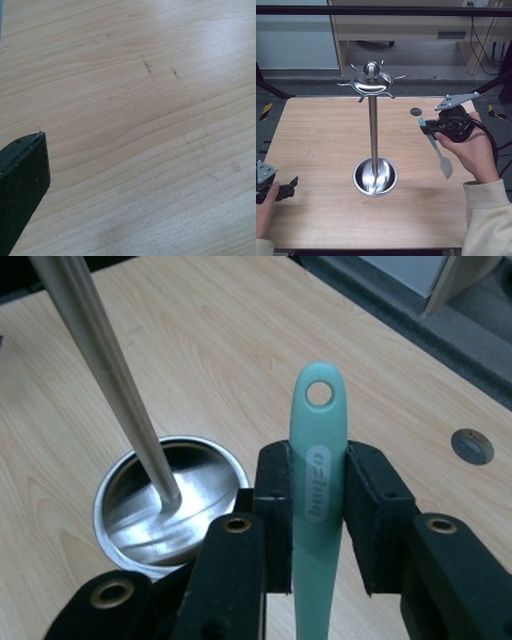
What is the distance between the camera and the spatula located at (317, 496) in cm? 10.3cm.
Could you estimate how far pixel (162, 606) is from the camera in cm? Depth: 6.4cm.
How far is pixel (450, 317) from the spatula located at (317, 496) in cm? I'd say 164.4cm.
